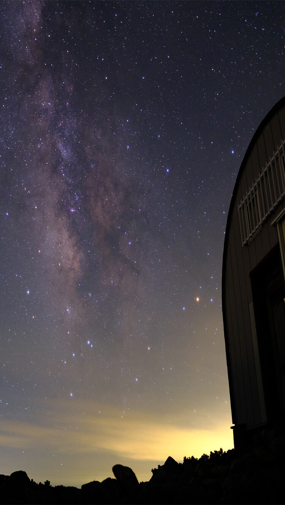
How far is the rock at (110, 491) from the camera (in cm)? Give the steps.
Edges: (108, 477), (116, 504)
Physical size ~ 35.5 cm
Size in pixels = sqrt((116 - 108)**2 + (504 - 477)**2) = 28 px
Focal length ~ 470 px
Distance from the camera = focal length * physical size / size in pixels = 470 * 35.5 / 28 = 595.9 cm
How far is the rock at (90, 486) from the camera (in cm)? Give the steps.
Edges: (81, 489), (100, 483)
Physical size ~ 24.8 cm
Size in pixels = sqrt((100 - 81)**2 + (489 - 483)**2) = 20 px
Distance from the camera = focal length * physical size / size in pixels = 470 * 24.8 / 20 = 582.8 cm
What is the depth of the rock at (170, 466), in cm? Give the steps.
Edges: (165, 460), (178, 471)
Physical size ~ 26.7 cm
Size in pixels = sqrt((178 - 165)**2 + (471 - 460)**2) = 17 px
Distance from the camera = focal length * physical size / size in pixels = 470 * 26.7 / 17 = 738.2 cm
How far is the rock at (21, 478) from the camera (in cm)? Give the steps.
Edges: (8, 478), (29, 478)
Physical size ~ 30.9 cm
Size in pixels = 29 - 8 = 21 px
Distance from the camera = focal length * physical size / size in pixels = 470 * 30.9 / 21 = 691.6 cm
